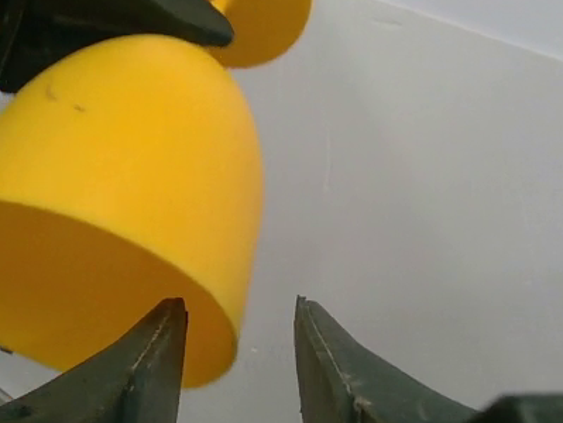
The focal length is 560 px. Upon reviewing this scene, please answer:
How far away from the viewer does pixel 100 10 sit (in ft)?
0.547

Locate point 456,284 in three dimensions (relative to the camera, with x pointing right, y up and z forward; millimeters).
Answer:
(149, -63, 481)

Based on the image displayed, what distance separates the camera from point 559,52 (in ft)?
1.457

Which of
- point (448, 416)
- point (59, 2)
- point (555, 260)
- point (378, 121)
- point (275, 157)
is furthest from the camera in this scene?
point (275, 157)

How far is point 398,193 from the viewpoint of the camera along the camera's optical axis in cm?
49.7

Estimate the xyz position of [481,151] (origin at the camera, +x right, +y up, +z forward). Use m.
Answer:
(0.164, 0.048, 0.469)

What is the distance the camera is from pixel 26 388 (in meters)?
0.689

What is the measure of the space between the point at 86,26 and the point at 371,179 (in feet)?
1.200

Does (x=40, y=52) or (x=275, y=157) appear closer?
(x=40, y=52)

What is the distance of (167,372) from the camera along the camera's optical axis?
117mm

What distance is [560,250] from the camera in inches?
17.66

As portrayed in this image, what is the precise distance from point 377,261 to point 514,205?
0.122 m

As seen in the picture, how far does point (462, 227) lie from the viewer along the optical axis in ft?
1.566

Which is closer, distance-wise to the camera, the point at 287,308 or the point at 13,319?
the point at 13,319

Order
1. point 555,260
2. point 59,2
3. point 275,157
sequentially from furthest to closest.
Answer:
1. point 275,157
2. point 555,260
3. point 59,2

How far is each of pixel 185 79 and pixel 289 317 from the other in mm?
407

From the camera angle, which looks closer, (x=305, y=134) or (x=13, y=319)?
(x=13, y=319)

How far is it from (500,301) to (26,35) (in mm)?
419

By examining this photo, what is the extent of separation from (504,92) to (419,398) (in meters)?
0.429

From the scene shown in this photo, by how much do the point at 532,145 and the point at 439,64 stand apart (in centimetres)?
10.1

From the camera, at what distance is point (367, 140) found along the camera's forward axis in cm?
50.5

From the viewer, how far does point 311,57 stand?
0.522m

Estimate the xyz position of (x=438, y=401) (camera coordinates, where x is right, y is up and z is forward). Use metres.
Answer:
(0.023, -0.027, 0.080)
